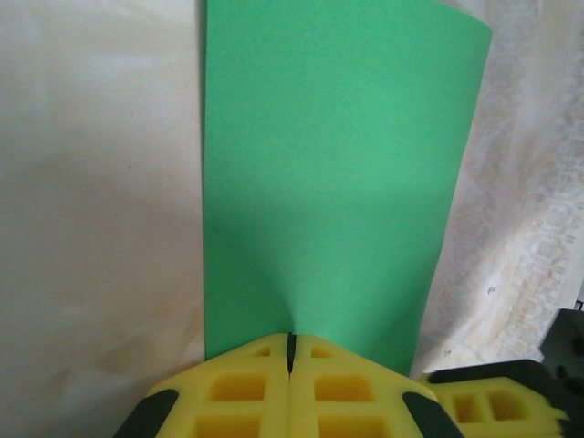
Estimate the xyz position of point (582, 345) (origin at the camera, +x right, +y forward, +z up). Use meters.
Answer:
(0.108, 0.129, -0.045)

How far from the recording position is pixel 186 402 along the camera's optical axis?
6.0cm

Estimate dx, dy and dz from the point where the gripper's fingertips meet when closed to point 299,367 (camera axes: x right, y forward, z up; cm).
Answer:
(0.2, -2.1, 0.5)

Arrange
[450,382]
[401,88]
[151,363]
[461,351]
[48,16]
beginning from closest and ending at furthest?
[48,16] < [151,363] < [401,88] < [450,382] < [461,351]

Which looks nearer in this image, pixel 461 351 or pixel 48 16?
pixel 48 16

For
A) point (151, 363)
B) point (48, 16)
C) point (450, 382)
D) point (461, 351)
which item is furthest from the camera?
point (461, 351)

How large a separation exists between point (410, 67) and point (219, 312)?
0.073m

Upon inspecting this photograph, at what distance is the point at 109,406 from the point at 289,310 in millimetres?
41

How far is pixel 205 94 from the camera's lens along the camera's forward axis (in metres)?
0.057

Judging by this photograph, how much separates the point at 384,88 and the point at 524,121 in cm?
10.8

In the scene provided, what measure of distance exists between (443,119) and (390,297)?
0.058 meters

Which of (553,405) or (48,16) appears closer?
(48,16)

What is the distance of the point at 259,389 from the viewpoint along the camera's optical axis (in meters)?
0.072

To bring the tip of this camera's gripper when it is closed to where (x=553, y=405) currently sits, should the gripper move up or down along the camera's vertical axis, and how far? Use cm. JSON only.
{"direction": "down", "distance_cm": 2.1}

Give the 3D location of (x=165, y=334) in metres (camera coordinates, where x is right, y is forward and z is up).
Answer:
(-0.022, 0.065, -0.021)

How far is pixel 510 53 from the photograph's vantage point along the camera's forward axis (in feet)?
0.418

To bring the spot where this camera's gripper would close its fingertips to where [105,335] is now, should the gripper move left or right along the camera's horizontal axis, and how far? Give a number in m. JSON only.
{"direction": "left", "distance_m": 0.030}

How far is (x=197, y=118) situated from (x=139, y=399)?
0.052m

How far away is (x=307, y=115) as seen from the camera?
0.233 feet

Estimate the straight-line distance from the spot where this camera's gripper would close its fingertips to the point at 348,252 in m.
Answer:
0.031

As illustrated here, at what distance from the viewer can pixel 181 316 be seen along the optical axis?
0.067 m

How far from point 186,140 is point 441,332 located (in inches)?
6.08

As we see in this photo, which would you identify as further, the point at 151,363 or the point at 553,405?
the point at 553,405

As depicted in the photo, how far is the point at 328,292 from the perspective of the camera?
0.307 ft

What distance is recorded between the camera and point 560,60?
0.537 ft

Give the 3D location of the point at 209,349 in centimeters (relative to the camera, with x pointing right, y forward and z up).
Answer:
(-1.6, 7.4, -2.6)

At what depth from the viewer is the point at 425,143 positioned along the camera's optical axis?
0.104 m
